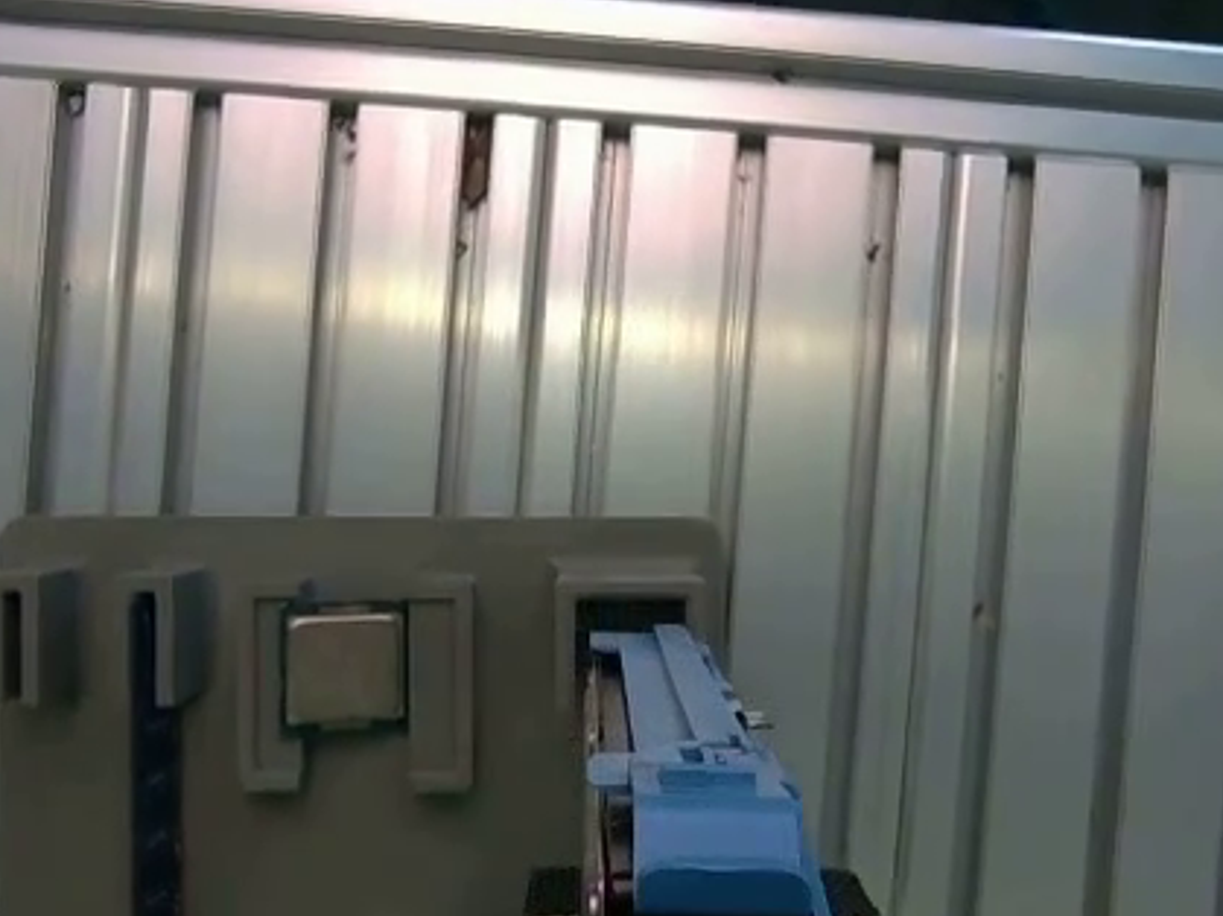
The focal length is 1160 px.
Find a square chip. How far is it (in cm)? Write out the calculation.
Pixel: (345, 672)
Edge pixels: (284, 666), (404, 666)
Span in the image = 404 - 284 = 120 px
Real span ~ 3.2 cm
Depth = focal length * real span / span in the image = 1160 * 3.2 / 120 = 30.9 cm
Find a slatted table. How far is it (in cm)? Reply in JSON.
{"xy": [1142, 491], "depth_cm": 34.2}
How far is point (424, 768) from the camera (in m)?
0.321
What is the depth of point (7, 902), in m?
0.329
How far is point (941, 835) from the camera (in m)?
0.340
